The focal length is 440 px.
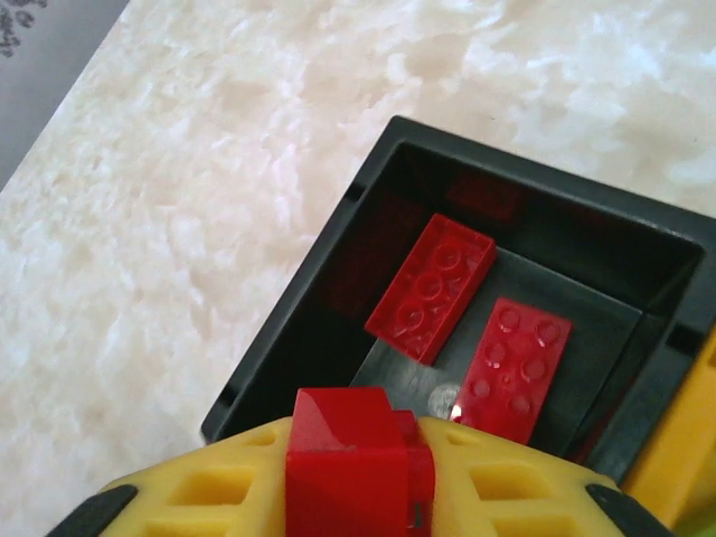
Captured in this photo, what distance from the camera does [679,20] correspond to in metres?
0.216

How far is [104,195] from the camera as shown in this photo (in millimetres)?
358

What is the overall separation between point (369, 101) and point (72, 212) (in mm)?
271

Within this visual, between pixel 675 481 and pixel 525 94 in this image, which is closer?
pixel 675 481

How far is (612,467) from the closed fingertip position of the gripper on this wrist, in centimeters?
6.8

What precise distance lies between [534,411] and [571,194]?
0.280ft

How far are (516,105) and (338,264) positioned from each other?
145 mm

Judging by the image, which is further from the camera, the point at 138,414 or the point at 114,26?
the point at 114,26

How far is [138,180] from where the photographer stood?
34.7 centimetres

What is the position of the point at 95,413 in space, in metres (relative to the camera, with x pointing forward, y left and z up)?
(0.292, 0.176, -0.094)

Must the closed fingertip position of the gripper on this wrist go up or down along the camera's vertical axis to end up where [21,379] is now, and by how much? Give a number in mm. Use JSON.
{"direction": "down", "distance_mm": 46}

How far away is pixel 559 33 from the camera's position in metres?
0.240

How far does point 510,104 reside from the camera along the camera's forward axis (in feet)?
0.785

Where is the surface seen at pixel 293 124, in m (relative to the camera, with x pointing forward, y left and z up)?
(0.299, 0.044, 0.101)

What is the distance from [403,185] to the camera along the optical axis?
180mm

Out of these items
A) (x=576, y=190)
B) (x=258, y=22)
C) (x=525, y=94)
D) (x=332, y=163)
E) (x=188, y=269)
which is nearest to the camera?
(x=576, y=190)

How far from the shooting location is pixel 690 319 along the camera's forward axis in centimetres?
11.4

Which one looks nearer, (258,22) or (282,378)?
(282,378)

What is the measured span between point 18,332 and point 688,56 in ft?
1.571

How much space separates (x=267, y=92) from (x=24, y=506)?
329 mm

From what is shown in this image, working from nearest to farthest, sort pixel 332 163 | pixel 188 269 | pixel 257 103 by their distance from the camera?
pixel 332 163 → pixel 188 269 → pixel 257 103

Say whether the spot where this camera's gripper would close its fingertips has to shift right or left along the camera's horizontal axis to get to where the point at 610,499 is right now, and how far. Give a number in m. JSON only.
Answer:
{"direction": "right", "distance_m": 0.034}

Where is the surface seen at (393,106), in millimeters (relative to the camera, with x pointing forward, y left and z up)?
(270, -22, 102)

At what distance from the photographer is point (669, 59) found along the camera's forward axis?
0.698 ft

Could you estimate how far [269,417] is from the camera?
18.0 cm

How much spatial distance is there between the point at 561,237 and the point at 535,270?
43 millimetres

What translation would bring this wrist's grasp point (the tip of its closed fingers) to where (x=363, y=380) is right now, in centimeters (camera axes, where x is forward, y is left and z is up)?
(13.1, -0.2, -1.9)
